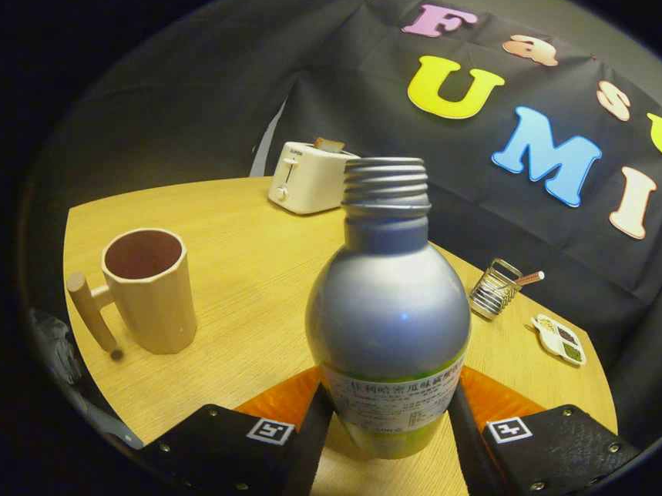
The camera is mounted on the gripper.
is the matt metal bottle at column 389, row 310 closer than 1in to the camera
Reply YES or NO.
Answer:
NO.
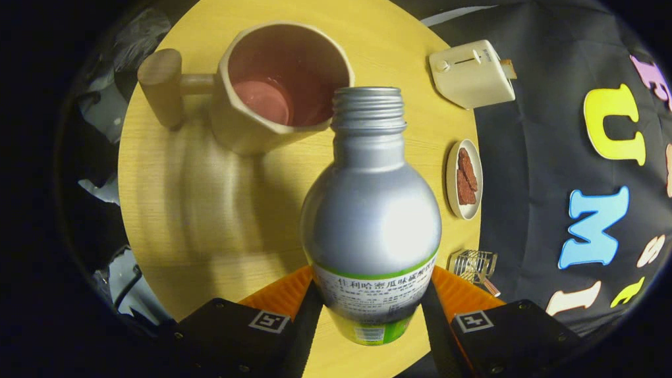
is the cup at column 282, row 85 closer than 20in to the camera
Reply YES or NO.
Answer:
YES.
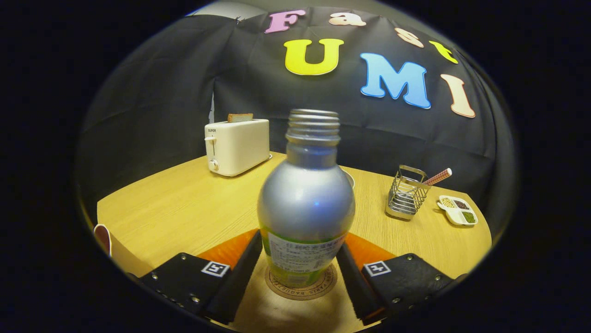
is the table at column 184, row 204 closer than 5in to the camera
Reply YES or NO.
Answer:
NO.
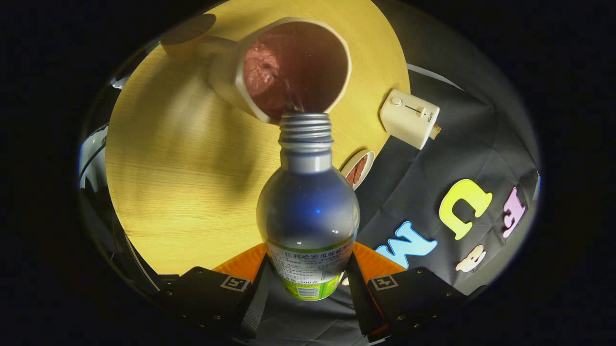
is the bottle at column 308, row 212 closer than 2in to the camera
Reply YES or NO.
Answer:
NO.
